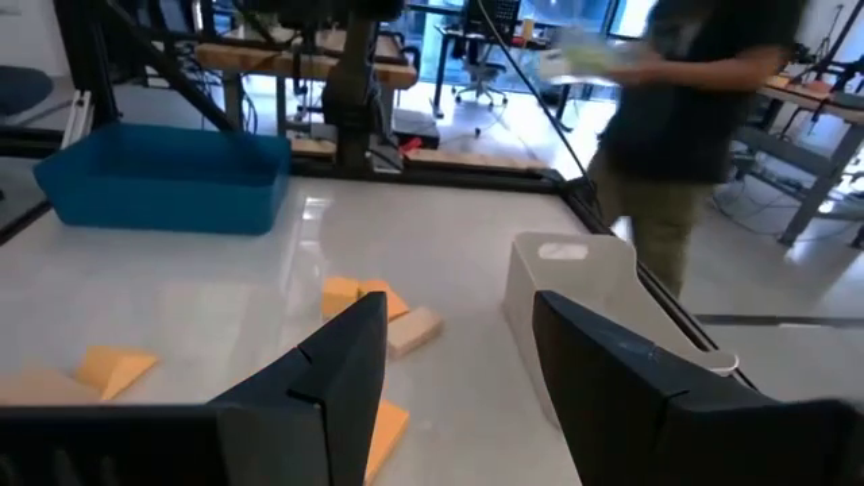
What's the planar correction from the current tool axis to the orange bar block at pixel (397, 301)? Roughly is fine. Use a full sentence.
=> The alignment correction needed for the orange bar block at pixel (397, 301) in the end effector's frame is 4 centimeters left and 16 centimeters down.
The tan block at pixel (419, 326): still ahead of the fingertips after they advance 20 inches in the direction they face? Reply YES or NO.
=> NO
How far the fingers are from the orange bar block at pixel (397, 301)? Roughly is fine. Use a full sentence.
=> Measured from the fingertips, the orange bar block at pixel (397, 301) is 34 centimeters away.
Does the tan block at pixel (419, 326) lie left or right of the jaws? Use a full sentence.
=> Aligning the TCP with the tan block at pixel (419, 326) requires a shift to the left.
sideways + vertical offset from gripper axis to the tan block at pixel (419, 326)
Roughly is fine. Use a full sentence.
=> To line the gripper up with the tan block at pixel (419, 326) in its own frame, it should move 2 centimeters left and 17 centimeters down.
